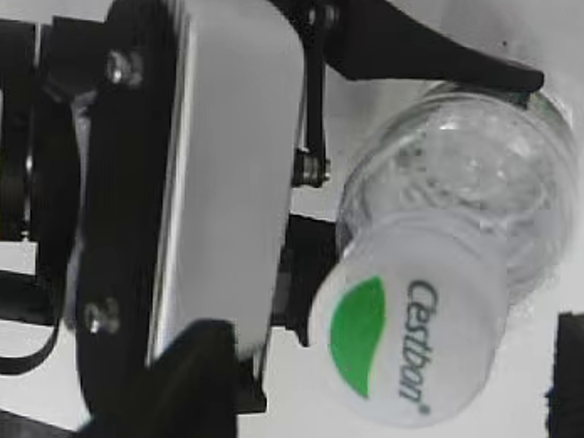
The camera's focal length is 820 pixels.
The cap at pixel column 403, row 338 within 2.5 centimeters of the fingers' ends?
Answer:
Yes.
